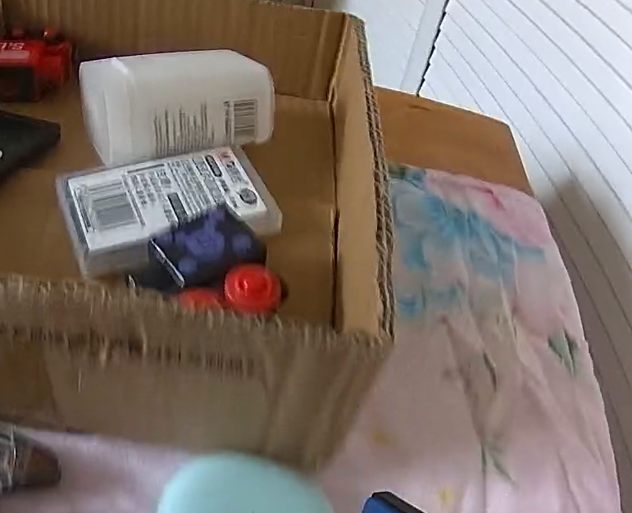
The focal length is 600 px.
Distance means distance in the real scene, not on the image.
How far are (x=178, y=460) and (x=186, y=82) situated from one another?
0.562 feet

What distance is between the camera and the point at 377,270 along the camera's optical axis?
184 mm

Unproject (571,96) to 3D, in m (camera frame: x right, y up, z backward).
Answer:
(0.226, 0.142, -0.486)

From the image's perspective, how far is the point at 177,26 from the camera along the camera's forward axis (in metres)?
0.34

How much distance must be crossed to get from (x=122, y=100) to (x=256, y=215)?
8.1cm

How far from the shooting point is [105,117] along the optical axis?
0.27 meters

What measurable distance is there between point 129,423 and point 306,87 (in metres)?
0.25

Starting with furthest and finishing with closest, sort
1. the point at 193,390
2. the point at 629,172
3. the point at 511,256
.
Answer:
1. the point at 629,172
2. the point at 511,256
3. the point at 193,390

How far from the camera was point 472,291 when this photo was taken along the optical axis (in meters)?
0.30

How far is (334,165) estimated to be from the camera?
1.060ft

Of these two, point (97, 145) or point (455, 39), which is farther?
point (455, 39)

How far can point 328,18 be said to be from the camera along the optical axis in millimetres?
339

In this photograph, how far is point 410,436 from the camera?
9.16 inches

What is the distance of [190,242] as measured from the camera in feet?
0.72

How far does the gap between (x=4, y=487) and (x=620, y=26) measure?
499 millimetres

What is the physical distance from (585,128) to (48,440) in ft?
1.51

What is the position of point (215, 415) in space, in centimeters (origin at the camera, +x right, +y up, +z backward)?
(-3.1, -4.9, -18.3)

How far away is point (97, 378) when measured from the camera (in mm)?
170

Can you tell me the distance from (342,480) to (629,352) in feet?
0.99

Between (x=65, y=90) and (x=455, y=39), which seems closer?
(x=65, y=90)

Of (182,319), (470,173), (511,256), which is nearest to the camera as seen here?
(182,319)

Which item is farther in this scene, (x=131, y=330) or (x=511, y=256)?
(x=511, y=256)

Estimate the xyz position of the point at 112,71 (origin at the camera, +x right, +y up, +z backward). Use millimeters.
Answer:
(-92, 91, -271)
